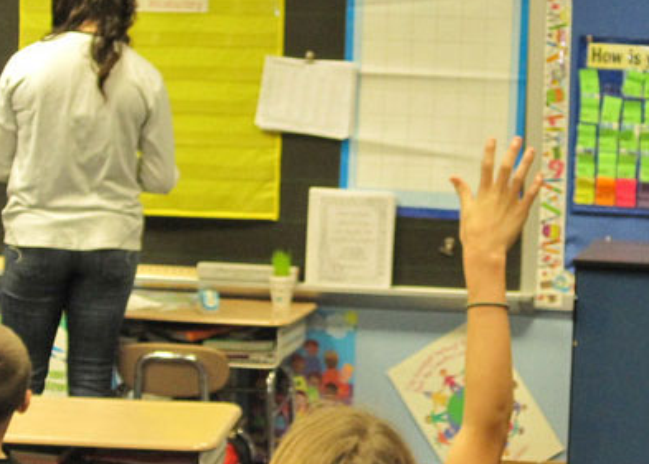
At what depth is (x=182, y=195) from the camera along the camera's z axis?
4.99 meters

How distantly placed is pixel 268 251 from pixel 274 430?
2.04ft

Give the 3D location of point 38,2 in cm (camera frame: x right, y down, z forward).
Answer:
(-100, -81, 507)

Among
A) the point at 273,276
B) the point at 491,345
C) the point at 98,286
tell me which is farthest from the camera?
the point at 273,276

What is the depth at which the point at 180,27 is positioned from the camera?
4964 mm

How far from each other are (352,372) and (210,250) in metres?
0.65

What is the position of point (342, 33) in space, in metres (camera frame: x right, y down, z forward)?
(0.06, -0.67, 4.87)

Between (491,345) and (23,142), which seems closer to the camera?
(491,345)

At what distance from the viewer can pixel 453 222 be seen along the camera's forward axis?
191 inches

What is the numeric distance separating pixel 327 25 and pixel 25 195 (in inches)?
51.6

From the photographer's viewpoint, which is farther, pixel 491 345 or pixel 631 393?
pixel 631 393

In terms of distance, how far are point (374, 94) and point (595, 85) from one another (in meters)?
0.75

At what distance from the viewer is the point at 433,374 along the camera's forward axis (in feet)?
16.1

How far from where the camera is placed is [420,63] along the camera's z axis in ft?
15.8

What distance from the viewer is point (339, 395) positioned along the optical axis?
16.4ft

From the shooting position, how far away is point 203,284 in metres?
4.88

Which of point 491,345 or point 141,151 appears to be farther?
point 141,151

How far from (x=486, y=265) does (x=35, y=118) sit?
2727mm

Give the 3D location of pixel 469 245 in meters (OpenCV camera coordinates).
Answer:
(0.16, 0.01, 1.56)

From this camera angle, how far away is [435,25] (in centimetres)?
480

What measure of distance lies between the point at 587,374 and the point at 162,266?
1.60 m

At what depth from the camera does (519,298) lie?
4.76 meters

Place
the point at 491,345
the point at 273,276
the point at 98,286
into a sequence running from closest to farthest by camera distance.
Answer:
the point at 491,345 < the point at 98,286 < the point at 273,276
